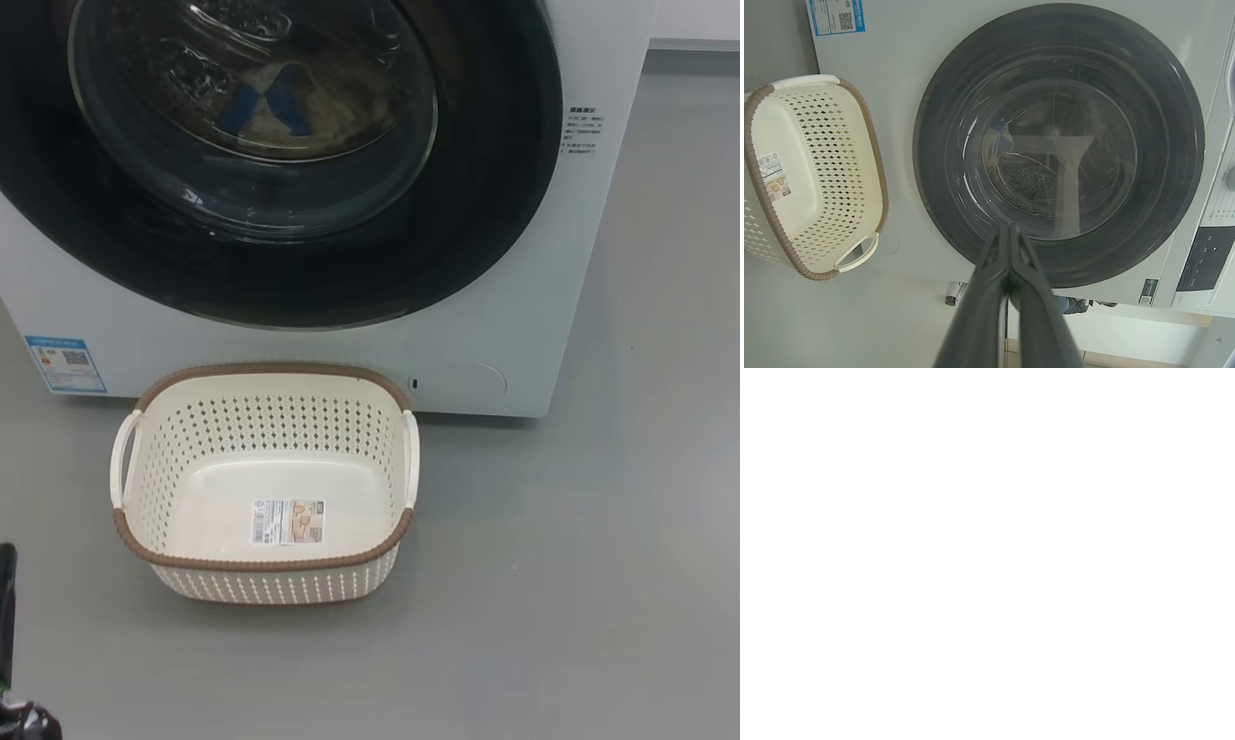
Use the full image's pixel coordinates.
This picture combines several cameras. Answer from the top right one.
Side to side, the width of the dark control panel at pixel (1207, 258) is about 0.066 metres.
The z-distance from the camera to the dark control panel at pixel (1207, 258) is 0.464 metres.
